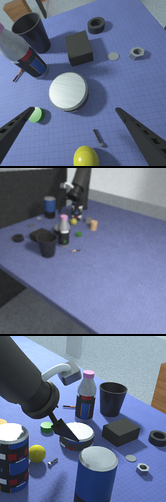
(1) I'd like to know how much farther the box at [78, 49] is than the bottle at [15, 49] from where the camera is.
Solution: 6.9 cm farther.
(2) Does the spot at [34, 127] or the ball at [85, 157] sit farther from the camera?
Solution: The spot at [34, 127] is deeper.
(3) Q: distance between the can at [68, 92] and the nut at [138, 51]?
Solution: 18.8 cm
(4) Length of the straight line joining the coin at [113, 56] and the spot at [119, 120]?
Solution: Just about 14.9 cm.
